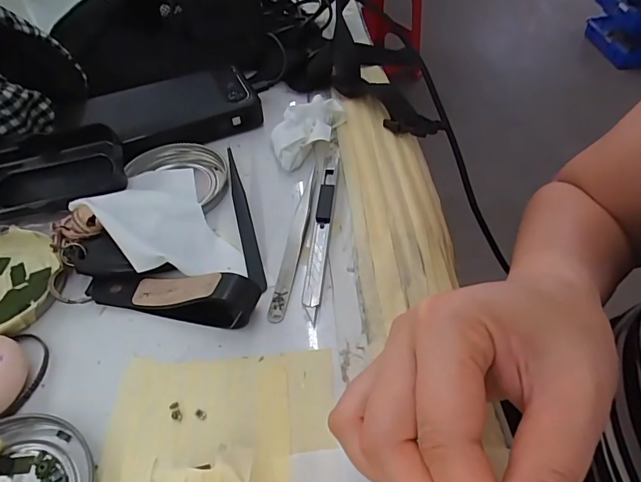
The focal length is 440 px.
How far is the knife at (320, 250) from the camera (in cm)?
29.1
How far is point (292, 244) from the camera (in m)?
0.276
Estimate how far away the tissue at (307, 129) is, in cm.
34.7
